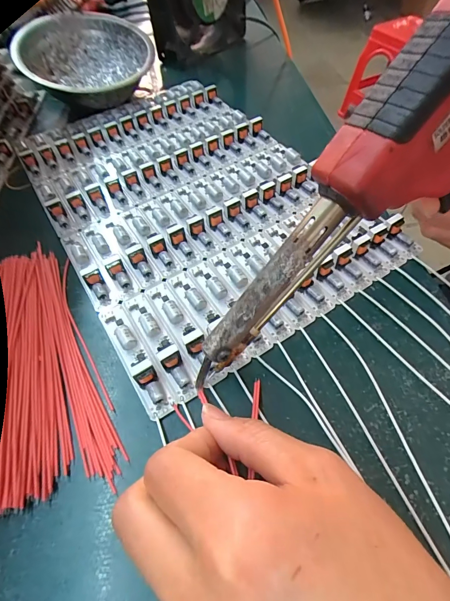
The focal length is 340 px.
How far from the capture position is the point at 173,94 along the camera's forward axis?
356mm

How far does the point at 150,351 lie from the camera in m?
0.187

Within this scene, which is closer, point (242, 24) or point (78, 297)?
point (78, 297)

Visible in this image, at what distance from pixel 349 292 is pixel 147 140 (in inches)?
9.18

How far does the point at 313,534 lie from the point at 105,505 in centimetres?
10.1

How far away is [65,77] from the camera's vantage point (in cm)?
36.5

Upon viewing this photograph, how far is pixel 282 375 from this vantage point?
0.177 metres

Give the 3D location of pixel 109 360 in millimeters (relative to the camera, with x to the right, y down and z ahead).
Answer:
(-64, 33, 188)

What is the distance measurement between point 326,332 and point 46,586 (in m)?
0.168

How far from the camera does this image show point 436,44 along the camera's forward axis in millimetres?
112

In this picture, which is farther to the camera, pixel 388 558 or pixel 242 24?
pixel 242 24

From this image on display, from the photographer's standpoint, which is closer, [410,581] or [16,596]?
[410,581]

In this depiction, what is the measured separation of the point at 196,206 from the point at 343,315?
13.1cm

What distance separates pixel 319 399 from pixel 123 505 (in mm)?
100

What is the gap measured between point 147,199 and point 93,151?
0.096m

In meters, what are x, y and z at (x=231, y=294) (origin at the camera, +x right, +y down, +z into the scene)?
(0.004, -0.004, 0.206)

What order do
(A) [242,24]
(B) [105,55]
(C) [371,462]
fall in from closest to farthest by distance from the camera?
(C) [371,462] < (B) [105,55] < (A) [242,24]

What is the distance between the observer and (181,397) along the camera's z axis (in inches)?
6.78

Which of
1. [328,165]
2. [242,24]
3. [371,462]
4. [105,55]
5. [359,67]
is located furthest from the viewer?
[359,67]

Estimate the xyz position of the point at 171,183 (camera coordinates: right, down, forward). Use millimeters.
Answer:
(-43, -93, 270)

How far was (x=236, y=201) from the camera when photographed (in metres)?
0.236

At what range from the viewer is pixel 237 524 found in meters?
0.085

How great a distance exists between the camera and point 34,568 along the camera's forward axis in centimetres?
13.7
